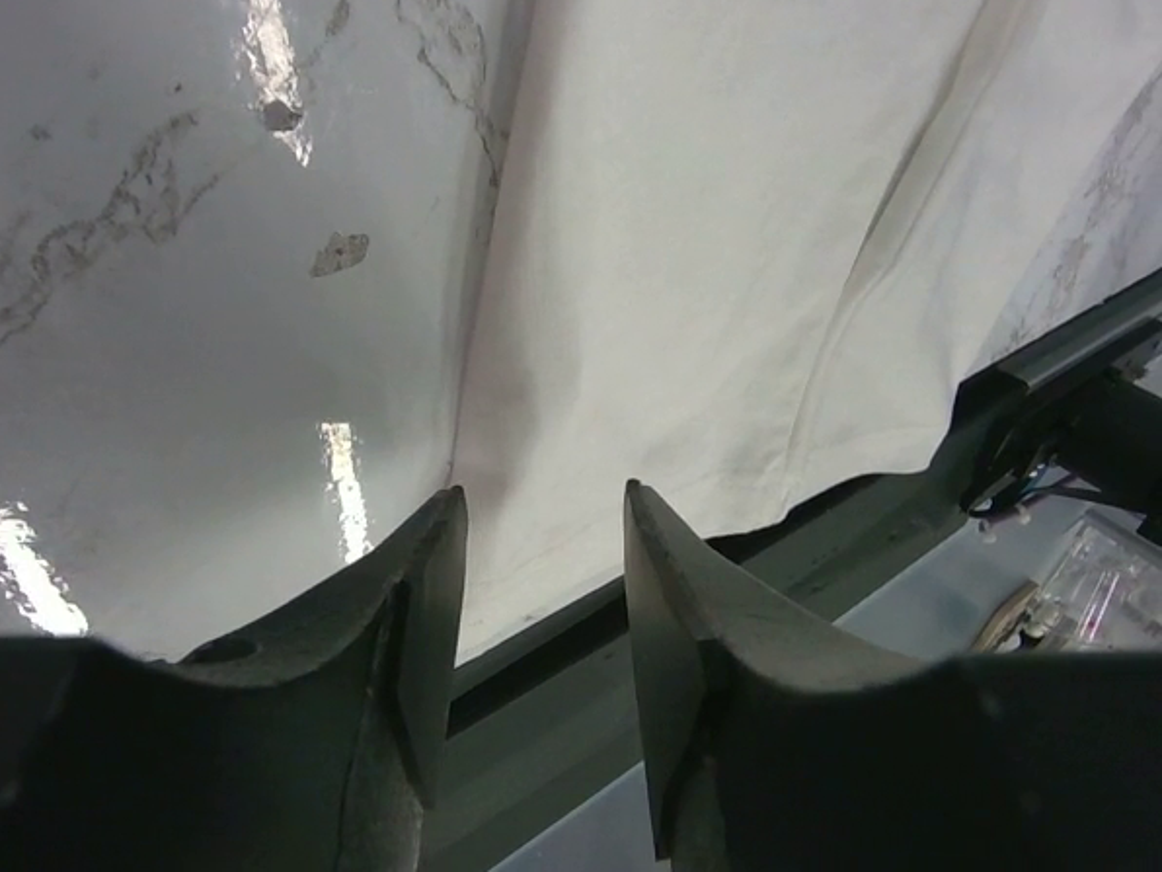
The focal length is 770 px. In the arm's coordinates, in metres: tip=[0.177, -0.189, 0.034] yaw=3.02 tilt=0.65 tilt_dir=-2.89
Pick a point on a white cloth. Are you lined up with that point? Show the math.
White cloth: at (708, 326)
Going straight down, the gripper lands at: (465, 426)
Error right in the image ≈ 0.074 m
Error up in the image ≈ -0.001 m
Image right, in the arm's axes = (cos(yaw), sin(yaw)) = (cos(3.02), sin(3.02)) = (-0.993, 0.121)
Image up, in the arm's axes = (-sin(yaw), cos(yaw)) = (-0.121, -0.993)
Move = error right · image right + error up · image up = 0.074 · (-0.993, 0.121) + (-0.001) · (-0.121, -0.993) = (-0.073, 0.010) m
Target = tip + move = (0.177, -0.189) + (-0.073, 0.010) = (0.104, -0.179) m
Length of the move = √((-0.073)² + 0.010²) = 0.074 m
Lined up (within 0.02 m)? 0.074 ≥ 0.02, so no
